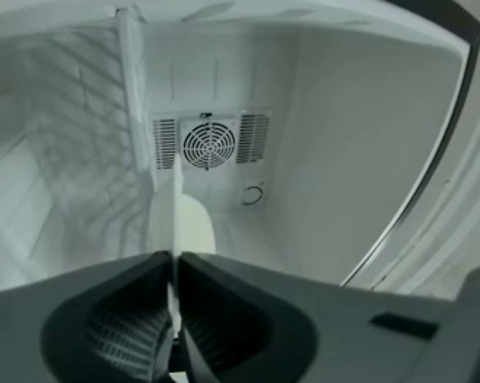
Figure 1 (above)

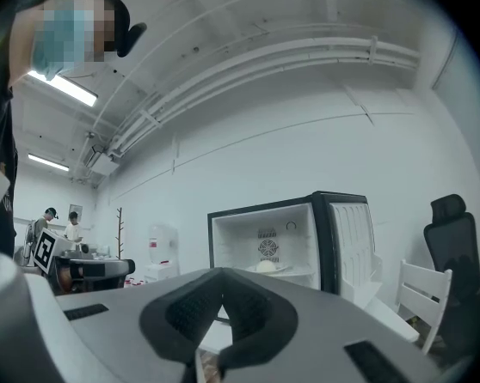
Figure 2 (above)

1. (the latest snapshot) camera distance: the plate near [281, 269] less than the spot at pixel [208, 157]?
yes
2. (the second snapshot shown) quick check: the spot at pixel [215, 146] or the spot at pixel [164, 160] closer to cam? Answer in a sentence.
The nearer to the camera, of the spot at pixel [215, 146] and the spot at pixel [164, 160], is the spot at pixel [215, 146].
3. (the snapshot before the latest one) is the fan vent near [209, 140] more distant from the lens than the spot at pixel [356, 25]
yes
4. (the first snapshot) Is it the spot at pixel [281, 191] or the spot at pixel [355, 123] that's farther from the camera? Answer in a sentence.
When the spot at pixel [281, 191] and the spot at pixel [355, 123] are compared by camera distance, the farther is the spot at pixel [281, 191].
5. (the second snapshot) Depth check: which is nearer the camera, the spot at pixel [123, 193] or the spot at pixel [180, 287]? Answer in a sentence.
Measured from the camera, the closer of the spot at pixel [123, 193] and the spot at pixel [180, 287] is the spot at pixel [180, 287].
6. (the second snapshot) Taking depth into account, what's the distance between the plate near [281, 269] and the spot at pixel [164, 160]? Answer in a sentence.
The distance from the plate near [281, 269] to the spot at pixel [164, 160] is 2040 mm.
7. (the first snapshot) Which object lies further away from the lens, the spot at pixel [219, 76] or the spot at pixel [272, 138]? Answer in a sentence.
For the spot at pixel [219, 76] versus the spot at pixel [272, 138], the deeper object is the spot at pixel [272, 138].
